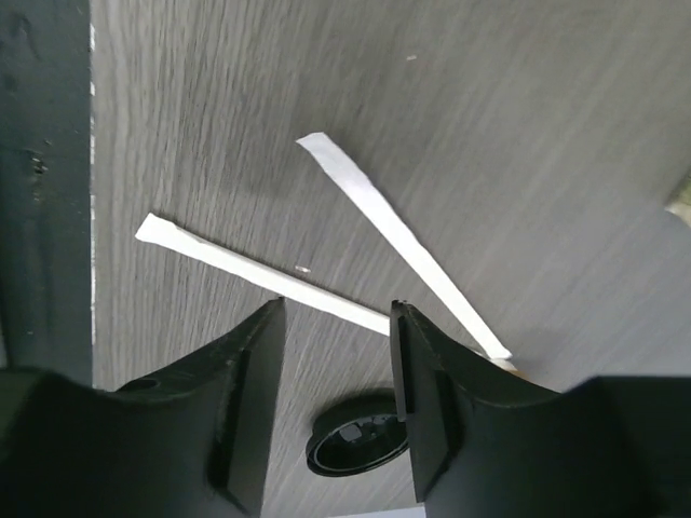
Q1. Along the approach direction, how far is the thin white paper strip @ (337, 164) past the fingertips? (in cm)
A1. 6.5 centimetres from the fingertips.

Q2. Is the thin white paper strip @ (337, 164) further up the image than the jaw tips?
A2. Yes.

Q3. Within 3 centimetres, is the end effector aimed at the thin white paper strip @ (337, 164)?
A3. yes

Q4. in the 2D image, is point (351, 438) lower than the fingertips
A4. Yes.

